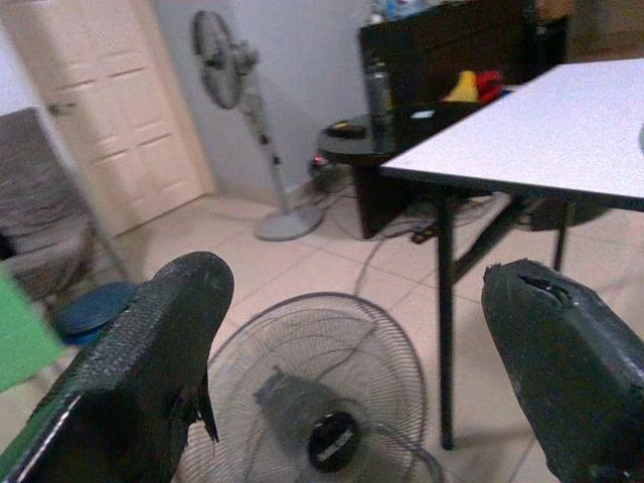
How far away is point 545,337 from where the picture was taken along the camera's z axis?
0.076 metres

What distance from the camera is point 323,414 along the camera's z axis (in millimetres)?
653

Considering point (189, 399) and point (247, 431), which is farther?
point (247, 431)

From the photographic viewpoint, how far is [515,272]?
88 millimetres

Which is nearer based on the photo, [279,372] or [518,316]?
[518,316]

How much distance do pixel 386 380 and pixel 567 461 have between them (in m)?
0.617

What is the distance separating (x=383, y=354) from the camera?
2.172ft

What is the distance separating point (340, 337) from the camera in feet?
2.203

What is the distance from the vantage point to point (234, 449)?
1.991ft

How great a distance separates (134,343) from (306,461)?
649mm

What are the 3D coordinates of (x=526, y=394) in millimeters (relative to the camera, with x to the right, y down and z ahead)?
(40, 30, 83)

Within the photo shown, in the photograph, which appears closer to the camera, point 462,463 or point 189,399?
point 189,399

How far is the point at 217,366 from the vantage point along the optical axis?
58.8 cm

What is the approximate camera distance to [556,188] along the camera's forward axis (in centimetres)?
46.5

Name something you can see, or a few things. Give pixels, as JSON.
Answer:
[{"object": "floor fan", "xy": [322, 404]}]

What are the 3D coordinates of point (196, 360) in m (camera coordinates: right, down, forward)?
(-0.024, 0.022, 0.078)
